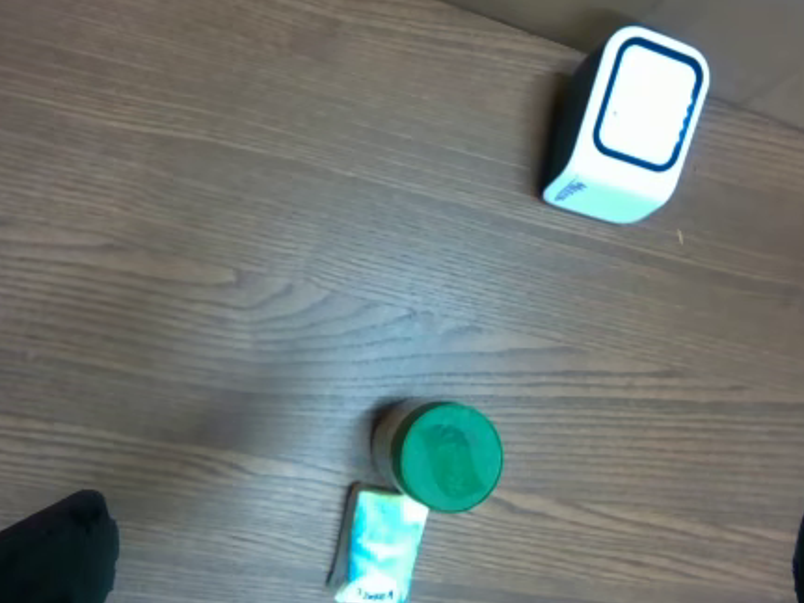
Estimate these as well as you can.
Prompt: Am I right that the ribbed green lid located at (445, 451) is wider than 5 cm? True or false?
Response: true

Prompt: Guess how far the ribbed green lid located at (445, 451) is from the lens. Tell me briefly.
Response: The ribbed green lid located at (445, 451) sits 14.4 in from the camera.

